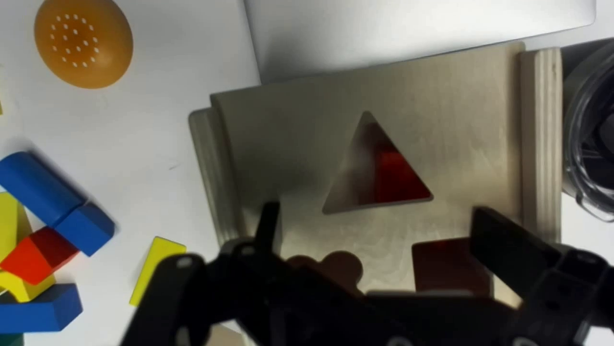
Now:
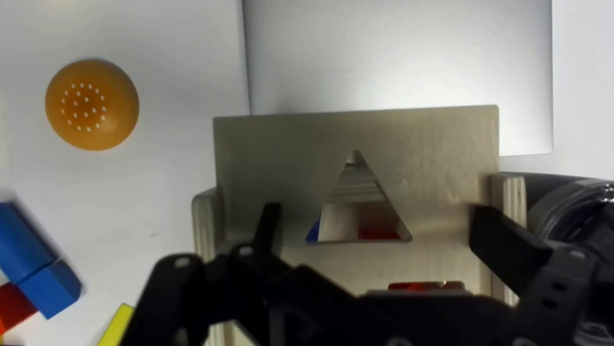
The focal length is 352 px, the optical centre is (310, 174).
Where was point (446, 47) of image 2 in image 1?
out of view
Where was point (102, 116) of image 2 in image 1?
[96, 48]
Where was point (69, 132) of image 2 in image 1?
[65, 70]
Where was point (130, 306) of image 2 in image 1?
[163, 239]
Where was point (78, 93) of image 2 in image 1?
[66, 26]
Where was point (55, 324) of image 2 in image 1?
[97, 260]
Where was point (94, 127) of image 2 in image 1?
[89, 61]
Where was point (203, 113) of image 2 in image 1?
[199, 33]
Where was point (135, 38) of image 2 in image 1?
out of view
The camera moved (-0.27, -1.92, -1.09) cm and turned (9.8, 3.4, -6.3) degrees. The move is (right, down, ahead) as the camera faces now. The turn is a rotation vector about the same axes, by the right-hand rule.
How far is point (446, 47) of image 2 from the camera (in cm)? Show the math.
Match in image 1: out of view, so can't triangulate
Estimated depth ≈ 25.9 cm
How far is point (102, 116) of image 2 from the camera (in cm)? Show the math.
Match in image 1: (96, 48)
Lens distortion: small
Without the rotation = (96, 48) rotated by (-9.8, -3.4, 6.3) degrees = (90, 86)
Shift in y = 86 - 116 = -30 px
Pixels from centre = 86 - 174 = -88 px
Depth = (focal length · move down - pixels from centre · move ahead) / shift = (352 · (-1.92) - (-88) · (-1.09)) / (-30) = (-675.84 - 95.92) / (-30) = -771.76 / (-30) = 25.7 cm
